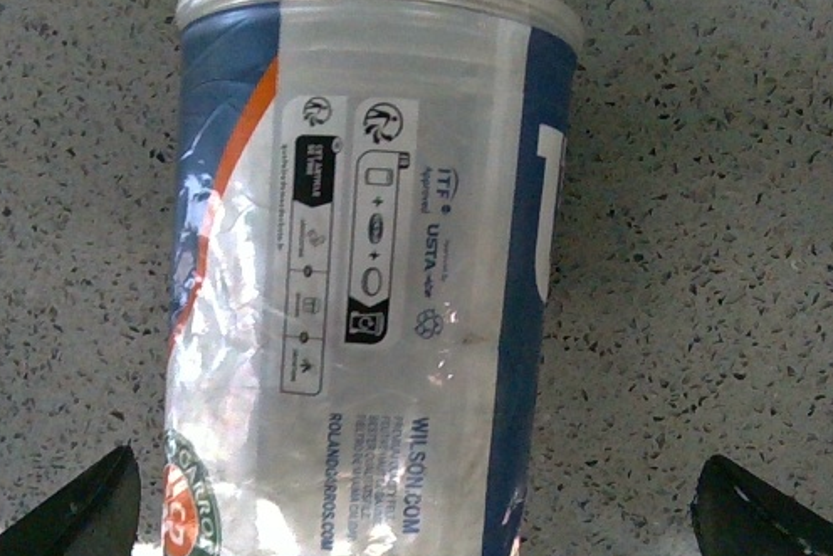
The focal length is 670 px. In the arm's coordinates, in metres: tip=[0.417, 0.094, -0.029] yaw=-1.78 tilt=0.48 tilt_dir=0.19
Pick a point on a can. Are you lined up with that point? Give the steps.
Can: pixel (377, 103)
Spot straight below the gripper: (402, 470)
Gap right in the picture ~ -0.004 m
Gap up in the picture ~ 0.053 m
Picture right, in the arm's axes = (cos(yaw), sin(yaw)) = (cos(-1.78), sin(-1.78)) = (-0.208, -0.978)
Picture up, in the arm's axes = (-sin(yaw), cos(yaw)) = (0.978, -0.208)
Move = gap right * picture right + gap up * picture up = -0.004 * (-0.208, -0.978) + 0.053 * (0.978, -0.208) = (0.053, -0.007) m
New position = tip + move = (0.417, 0.094) + (0.053, -0.007) = (0.470, 0.087) m
Length of the move = sqrt(0.053**2 + (-0.007)**2) = 0.053 m
Lined up (within 0.02 m)? 0.053 >= 0.02, so no
